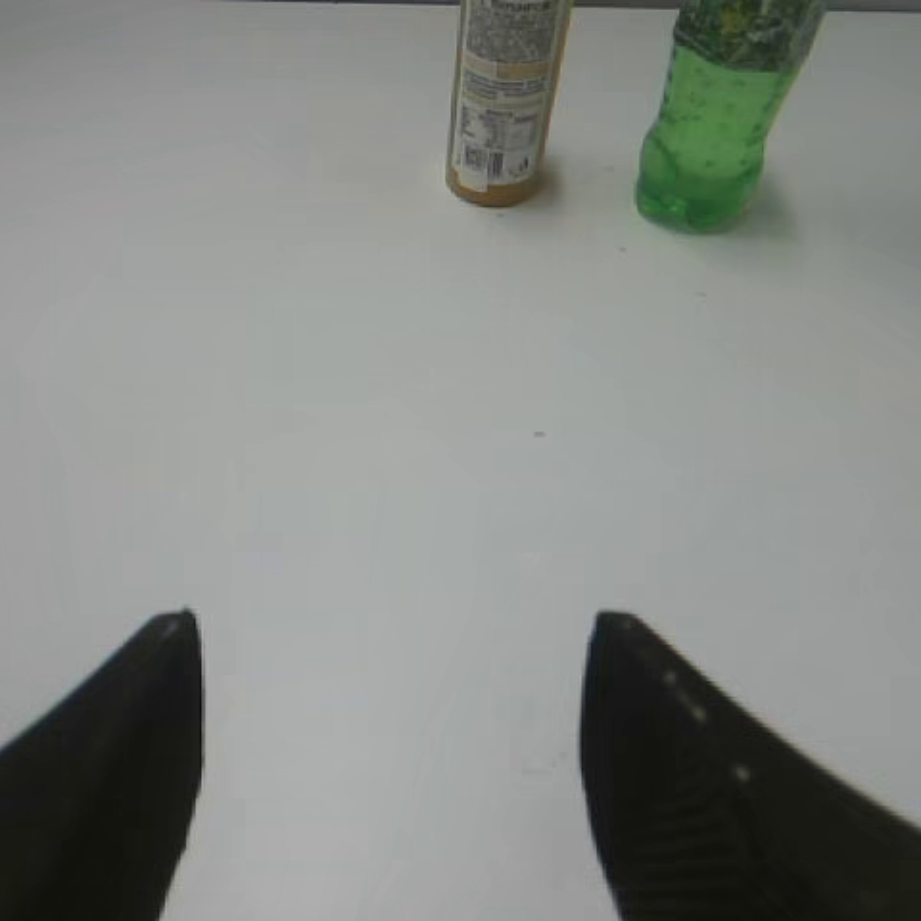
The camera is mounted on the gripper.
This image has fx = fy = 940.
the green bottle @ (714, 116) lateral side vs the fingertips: right
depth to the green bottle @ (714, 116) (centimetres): 45
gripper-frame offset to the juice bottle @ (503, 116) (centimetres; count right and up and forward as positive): [6, 6, 40]
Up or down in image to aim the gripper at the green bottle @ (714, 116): up
